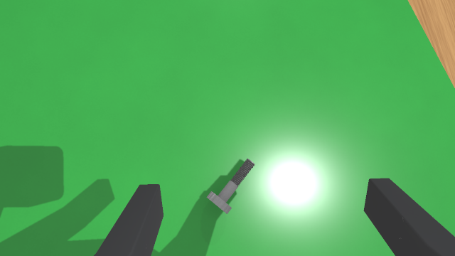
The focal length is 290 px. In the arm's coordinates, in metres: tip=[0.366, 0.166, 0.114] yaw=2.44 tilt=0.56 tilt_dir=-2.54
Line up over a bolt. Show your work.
Bolt: pixel (231, 187)
Where the gripper would land: (229, 189)
Offset right in the image ≈ 0.002 m
Offset up in the image ≈ 0.001 m
Image right, in the arm's axes = (cos(yaw), sin(yaw)) = (cos(2.44), sin(2.44)) = (-0.764, 0.645)
Image up, in the arm's axes = (-sin(yaw), cos(yaw)) = (-0.645, -0.764)
Move = offset right × image right + offset up × image up = 0.002 × (-0.764, 0.645) + 0.001 × (-0.645, -0.764) = (-0.002, 0.001) m
Goal = tip + move = (0.366, 0.166) + (-0.002, 0.001) = (0.364, 0.167) m
Length of the move = √((-0.002)² + 0.001²) = 0.002 m
Already lined up (within 0.02 m)? 0.002 < 0.02, so yes
